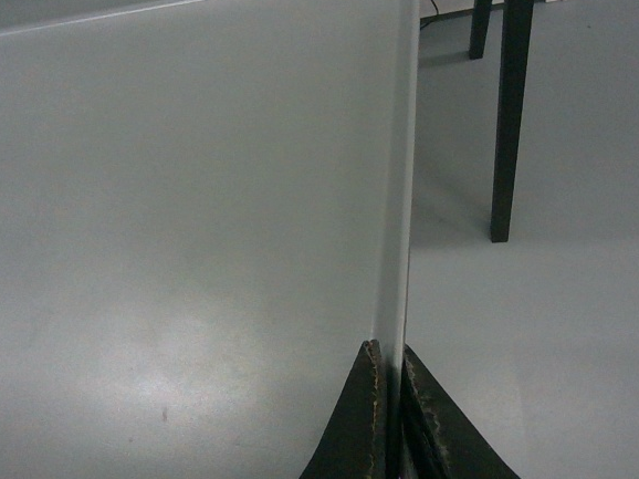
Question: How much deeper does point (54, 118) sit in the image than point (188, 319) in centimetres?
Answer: 5.7 centimetres

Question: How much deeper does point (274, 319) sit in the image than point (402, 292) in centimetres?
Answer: 2.2 centimetres

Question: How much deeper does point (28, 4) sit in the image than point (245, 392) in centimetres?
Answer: 10.2 centimetres

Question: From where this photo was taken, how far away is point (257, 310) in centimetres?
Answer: 11.9 centimetres

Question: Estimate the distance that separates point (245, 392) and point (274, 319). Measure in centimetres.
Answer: 2.0 centimetres

